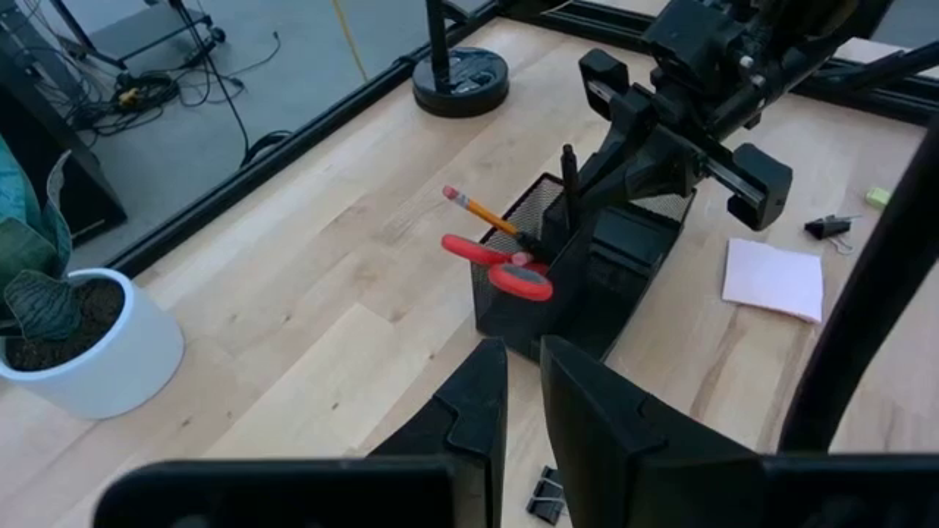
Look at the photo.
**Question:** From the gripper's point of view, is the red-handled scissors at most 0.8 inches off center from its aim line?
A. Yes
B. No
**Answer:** B

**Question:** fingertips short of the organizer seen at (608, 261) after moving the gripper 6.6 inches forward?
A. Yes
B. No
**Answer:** A

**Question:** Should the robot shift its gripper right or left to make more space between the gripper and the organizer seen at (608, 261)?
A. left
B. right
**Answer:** A

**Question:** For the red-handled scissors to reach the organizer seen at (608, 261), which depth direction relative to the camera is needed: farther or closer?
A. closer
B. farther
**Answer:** B

